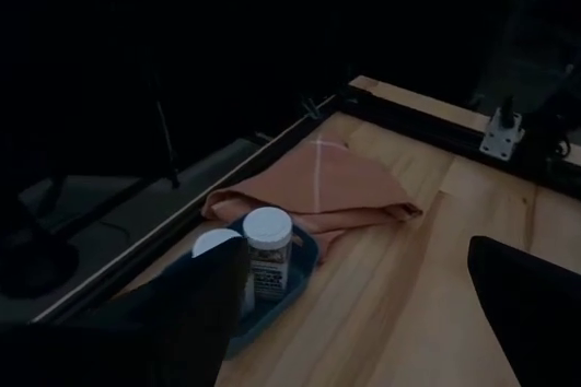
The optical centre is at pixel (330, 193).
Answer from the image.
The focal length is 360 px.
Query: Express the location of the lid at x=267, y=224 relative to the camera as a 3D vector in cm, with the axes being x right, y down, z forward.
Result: -5.8, 2.9, 33.4
